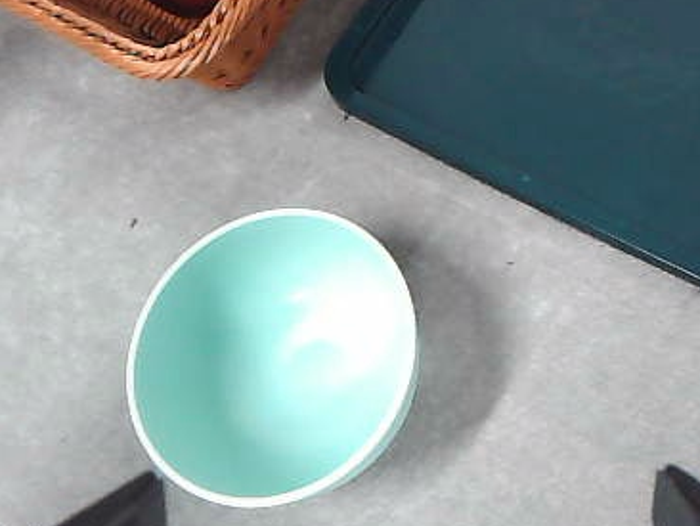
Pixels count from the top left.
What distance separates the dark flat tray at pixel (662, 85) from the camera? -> 0.380 meters from the camera.
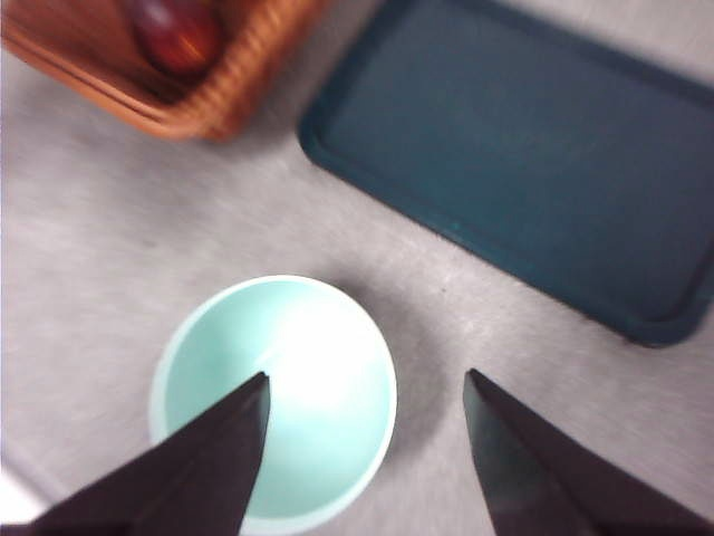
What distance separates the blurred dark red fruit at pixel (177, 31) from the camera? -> 0.316 meters from the camera.
